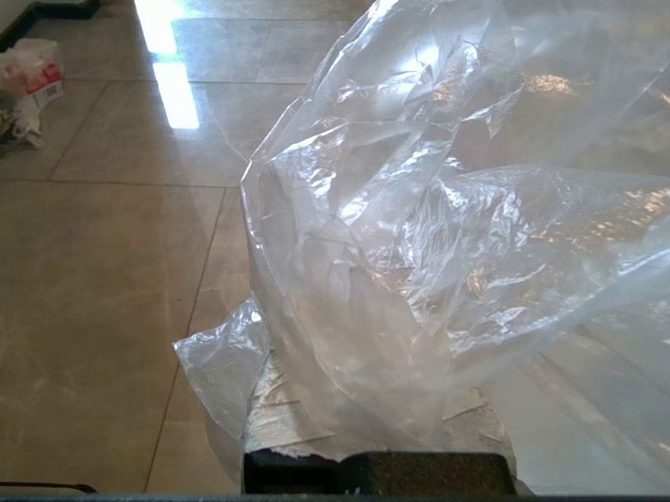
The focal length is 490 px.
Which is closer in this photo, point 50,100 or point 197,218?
point 197,218

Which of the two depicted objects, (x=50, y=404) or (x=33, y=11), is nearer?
(x=50, y=404)

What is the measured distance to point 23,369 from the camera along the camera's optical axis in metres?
0.764

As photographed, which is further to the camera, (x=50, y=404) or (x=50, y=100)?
(x=50, y=100)

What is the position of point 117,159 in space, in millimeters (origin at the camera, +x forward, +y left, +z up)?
(1098, 498, 210)

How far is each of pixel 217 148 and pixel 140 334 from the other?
49.2 centimetres

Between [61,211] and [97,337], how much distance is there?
0.346m

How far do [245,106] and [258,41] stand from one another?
1.113ft

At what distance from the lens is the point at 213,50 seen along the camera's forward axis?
4.654ft

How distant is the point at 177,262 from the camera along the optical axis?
0.907 m

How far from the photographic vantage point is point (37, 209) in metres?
0.998

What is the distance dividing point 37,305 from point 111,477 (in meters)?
0.358

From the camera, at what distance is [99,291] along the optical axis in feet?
2.840

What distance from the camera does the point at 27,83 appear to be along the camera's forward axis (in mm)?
1177

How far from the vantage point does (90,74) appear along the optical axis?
1336 millimetres

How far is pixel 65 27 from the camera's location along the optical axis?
1.506 m

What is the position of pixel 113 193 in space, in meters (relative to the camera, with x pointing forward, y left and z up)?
(1.030, 0.475, 0.125)
